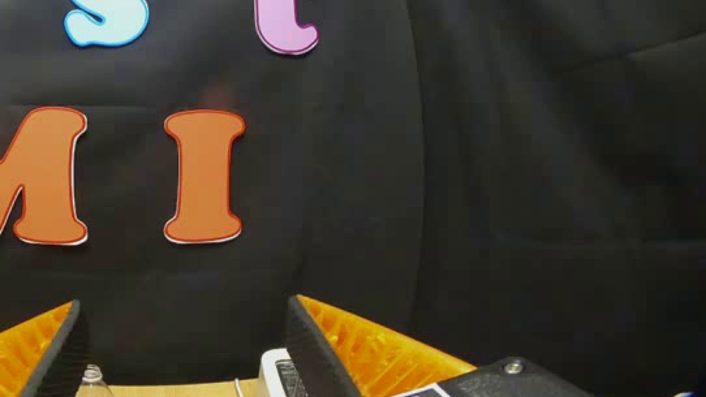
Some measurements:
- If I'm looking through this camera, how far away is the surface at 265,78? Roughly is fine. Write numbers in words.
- eight hundred twenty-eight millimetres
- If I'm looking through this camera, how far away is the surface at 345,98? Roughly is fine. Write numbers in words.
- nine hundred thirty millimetres
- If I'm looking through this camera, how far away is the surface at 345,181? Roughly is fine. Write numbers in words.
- nine hundred thirty-two millimetres
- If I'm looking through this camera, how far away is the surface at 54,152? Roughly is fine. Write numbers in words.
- six hundred ten millimetres
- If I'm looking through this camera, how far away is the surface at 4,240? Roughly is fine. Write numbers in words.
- five hundred seventy-four millimetres
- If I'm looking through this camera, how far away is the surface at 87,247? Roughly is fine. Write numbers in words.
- six hundred sixty-eight millimetres
